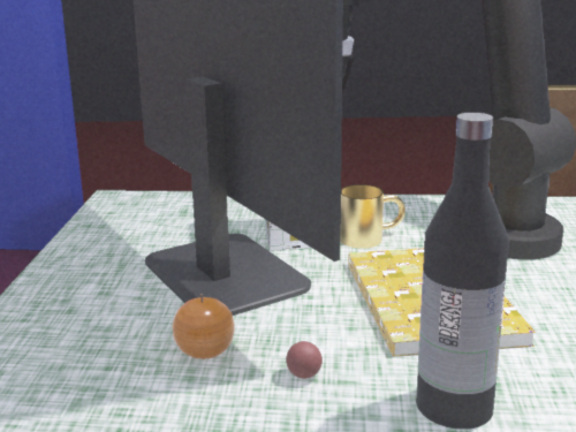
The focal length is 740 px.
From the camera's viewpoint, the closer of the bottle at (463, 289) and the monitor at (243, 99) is the bottle.
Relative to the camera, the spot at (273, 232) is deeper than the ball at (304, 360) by 31.8 cm.
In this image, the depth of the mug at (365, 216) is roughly 110.7 cm.
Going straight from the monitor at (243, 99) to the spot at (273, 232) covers 28.2 cm.
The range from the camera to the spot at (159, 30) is 105.5 cm.
